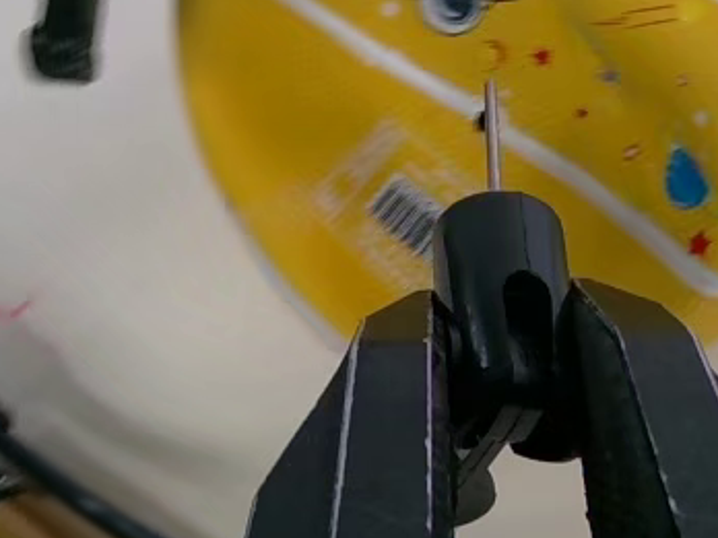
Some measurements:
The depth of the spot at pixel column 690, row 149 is 6.5in.
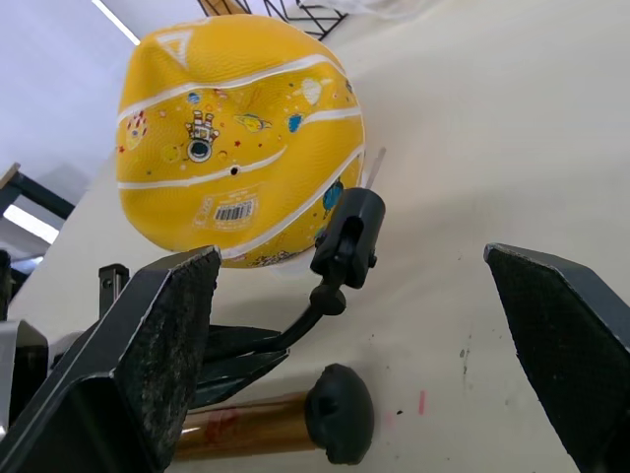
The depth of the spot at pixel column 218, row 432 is 8.5in.
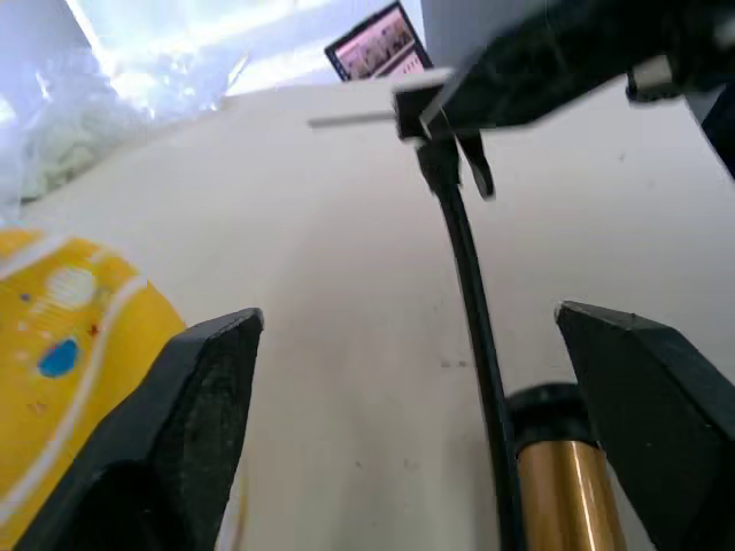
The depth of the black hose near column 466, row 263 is 5.0in.
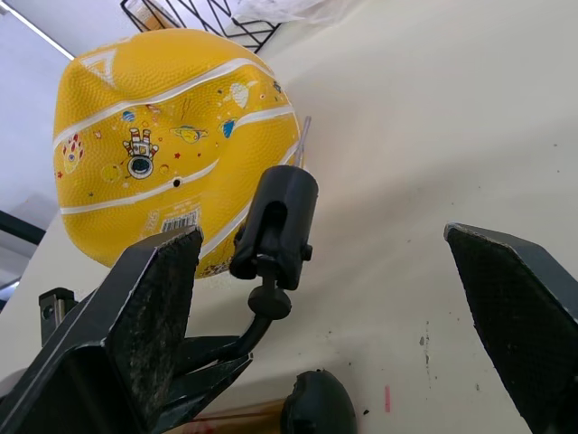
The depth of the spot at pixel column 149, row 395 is 2.6in.
